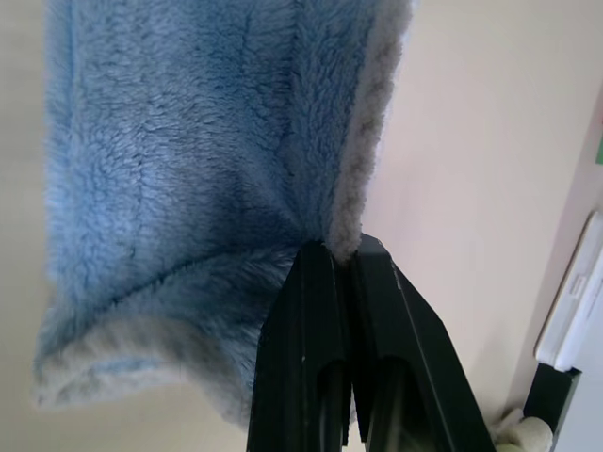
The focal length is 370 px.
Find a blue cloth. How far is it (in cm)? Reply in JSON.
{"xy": [187, 160], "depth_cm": 9.2}
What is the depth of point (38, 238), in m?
0.08
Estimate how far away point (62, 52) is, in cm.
7.5
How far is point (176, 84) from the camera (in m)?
0.09
